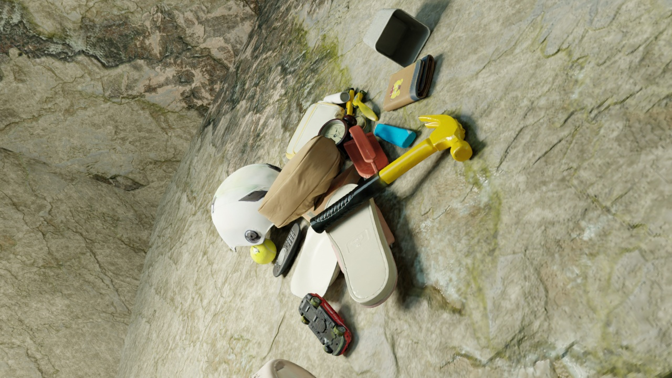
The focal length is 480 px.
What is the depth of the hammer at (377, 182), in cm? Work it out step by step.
Edges: (310, 220), (467, 142)
Real size parallel to the image plane ≈ 28.8 cm
Size in pixels = √((467 - 310)² + (220 - 142)²) = 175 px
Distance from the camera = focal length × real size / size in pixels = 480 × 28.8 / 175 = 79.0 cm
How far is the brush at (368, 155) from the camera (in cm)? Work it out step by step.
Edges: (350, 127), (376, 173)
Real size parallel to the image plane ≈ 9.8 cm
Size in pixels = √((376 - 350)² + (173 - 127)²) = 53 px
Distance from the camera = focal length × real size / size in pixels = 480 × 9.8 / 53 = 88.8 cm
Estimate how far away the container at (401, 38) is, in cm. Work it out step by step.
Edges: (372, 20), (421, 49)
Real size parallel to the image plane ≈ 11.6 cm
Size in pixels = √((421 - 372)² + (49 - 20)²) = 57 px
Distance from the camera = focal length × real size / size in pixels = 480 × 11.6 / 57 = 97.7 cm
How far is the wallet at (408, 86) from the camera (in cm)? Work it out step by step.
Edges: (431, 55), (384, 110)
Real size parallel to the image plane ≈ 13.7 cm
Size in pixels = √((431 - 384)² + (110 - 55)²) = 72 px
Distance from the camera = focal length × real size / size in pixels = 480 × 13.7 / 72 = 91.3 cm
